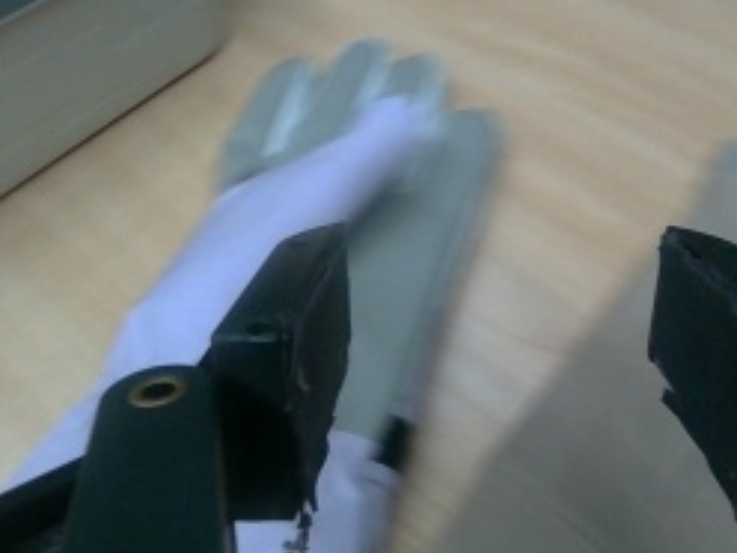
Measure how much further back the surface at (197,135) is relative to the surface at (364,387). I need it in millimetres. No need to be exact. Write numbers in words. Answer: Eighty-three millimetres
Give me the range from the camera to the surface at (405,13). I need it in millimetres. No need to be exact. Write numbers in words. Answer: Three hundred forty-three millimetres
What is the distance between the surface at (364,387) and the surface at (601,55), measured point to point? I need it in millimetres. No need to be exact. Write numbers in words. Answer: Two hundred ten millimetres
